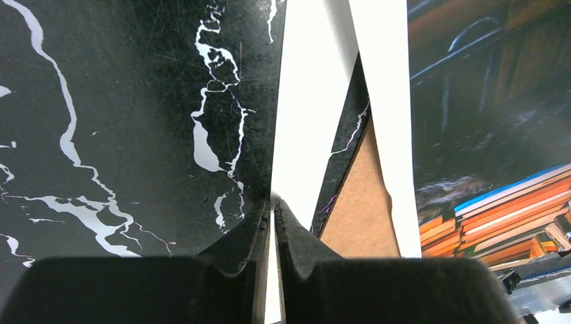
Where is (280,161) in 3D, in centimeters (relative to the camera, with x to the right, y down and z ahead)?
(-0.2, 0.0, 12.9)

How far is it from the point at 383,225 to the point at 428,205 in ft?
0.099

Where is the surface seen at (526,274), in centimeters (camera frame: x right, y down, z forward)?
(33.8, 15.8, 42.8)

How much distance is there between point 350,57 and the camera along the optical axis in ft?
0.331

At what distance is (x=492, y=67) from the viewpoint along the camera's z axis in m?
0.119

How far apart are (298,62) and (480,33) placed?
0.214 feet

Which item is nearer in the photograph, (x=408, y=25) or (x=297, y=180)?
(x=408, y=25)

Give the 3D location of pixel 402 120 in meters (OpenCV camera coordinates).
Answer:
(0.049, -0.017, 0.127)

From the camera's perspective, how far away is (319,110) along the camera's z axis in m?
0.114

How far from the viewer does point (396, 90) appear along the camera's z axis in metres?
0.115

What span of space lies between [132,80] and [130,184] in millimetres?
47

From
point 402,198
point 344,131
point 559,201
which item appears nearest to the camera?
point 344,131

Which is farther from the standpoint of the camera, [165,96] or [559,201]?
[559,201]

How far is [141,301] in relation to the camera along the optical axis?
0.098ft

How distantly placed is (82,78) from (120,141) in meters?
0.024

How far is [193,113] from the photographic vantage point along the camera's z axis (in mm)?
101

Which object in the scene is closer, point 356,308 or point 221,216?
point 356,308

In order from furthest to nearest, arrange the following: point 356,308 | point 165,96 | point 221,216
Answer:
point 221,216
point 165,96
point 356,308

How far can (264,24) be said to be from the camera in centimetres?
8.6

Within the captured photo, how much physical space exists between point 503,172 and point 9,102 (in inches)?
9.16

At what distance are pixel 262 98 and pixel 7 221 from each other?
0.364 feet

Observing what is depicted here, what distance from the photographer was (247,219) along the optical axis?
0.360ft

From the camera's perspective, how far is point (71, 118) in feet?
0.298
